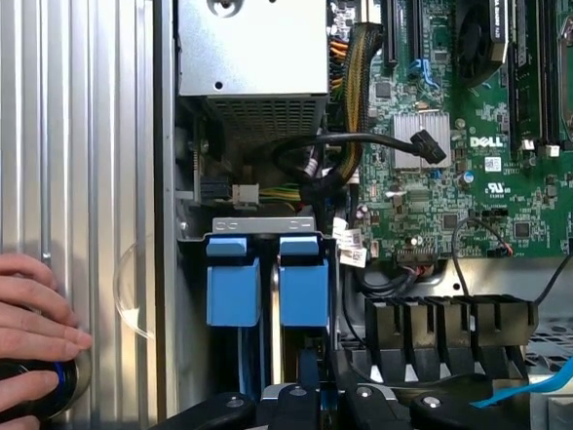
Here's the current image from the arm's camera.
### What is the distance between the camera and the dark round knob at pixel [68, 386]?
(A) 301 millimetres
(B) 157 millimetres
(A) 301 millimetres

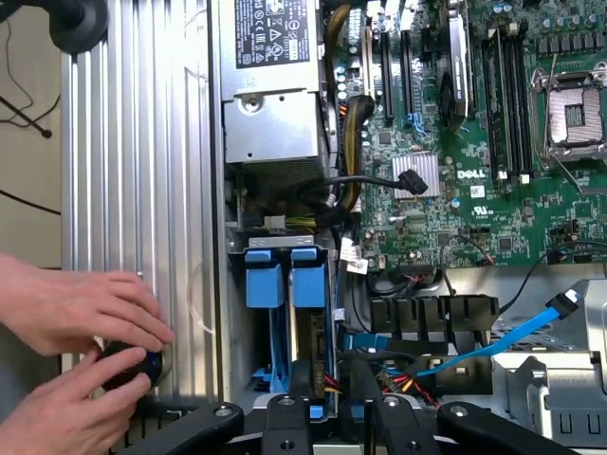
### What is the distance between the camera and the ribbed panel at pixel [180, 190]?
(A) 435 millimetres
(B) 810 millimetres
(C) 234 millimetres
(A) 435 millimetres

